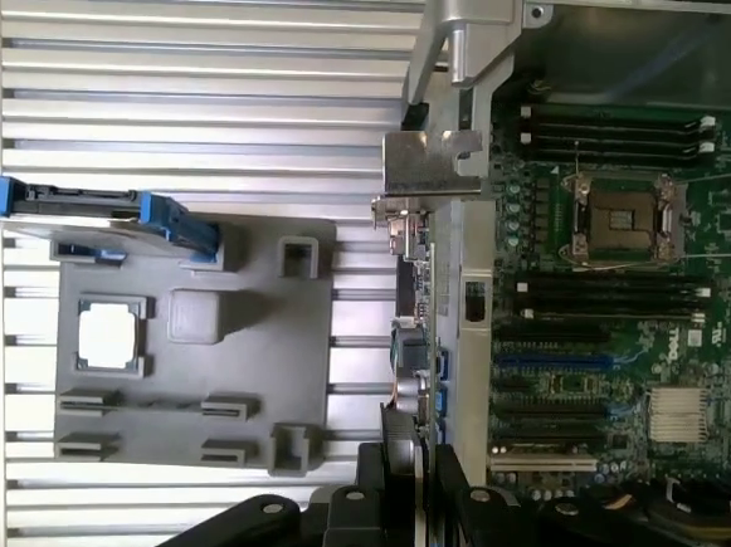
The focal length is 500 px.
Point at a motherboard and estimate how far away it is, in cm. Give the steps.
Position in the image: (622, 303)
Endpoints: (630, 108), (630, 479)
Size in pixels = 479 - 108 = 371 px
Physical size ≈ 30.3 cm
Distance = focal length × physical size / size in pixels = 500 × 30.3 / 371 = 40.8 cm
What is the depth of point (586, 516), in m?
0.098
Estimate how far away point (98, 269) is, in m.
0.397
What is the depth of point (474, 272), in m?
0.244
